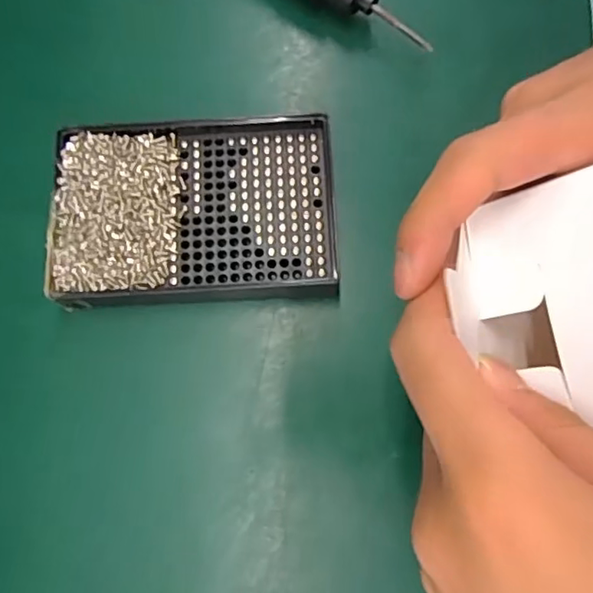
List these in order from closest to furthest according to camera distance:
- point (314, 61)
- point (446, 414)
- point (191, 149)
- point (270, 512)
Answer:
point (446, 414) < point (270, 512) < point (191, 149) < point (314, 61)

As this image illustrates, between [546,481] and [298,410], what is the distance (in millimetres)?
166

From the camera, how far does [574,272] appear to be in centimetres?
17.8

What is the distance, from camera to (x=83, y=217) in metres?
0.282

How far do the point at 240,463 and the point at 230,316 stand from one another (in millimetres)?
72

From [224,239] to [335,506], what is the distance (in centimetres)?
13.8

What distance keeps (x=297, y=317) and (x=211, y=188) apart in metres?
0.078

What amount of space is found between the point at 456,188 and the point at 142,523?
0.211 meters

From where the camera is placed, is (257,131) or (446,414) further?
(257,131)

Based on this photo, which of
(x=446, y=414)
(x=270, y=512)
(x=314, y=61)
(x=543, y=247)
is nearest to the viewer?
(x=446, y=414)

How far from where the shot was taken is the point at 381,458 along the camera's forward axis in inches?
10.95

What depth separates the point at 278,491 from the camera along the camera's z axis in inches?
10.89

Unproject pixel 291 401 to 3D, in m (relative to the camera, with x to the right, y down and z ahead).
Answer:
(-0.002, 0.052, 0.288)

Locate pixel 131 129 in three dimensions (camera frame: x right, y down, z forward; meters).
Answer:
(-0.084, -0.085, 0.298)

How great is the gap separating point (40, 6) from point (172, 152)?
0.139 metres

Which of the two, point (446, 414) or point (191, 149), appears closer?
point (446, 414)

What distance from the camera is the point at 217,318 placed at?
29.9 centimetres

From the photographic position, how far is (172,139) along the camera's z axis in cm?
30.1

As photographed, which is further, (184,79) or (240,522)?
(184,79)

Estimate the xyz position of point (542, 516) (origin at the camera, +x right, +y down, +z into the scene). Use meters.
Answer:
(0.053, 0.048, 0.127)

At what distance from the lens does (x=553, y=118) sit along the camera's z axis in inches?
6.82

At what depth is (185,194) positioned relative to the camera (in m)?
0.296

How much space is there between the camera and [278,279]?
28.7 cm
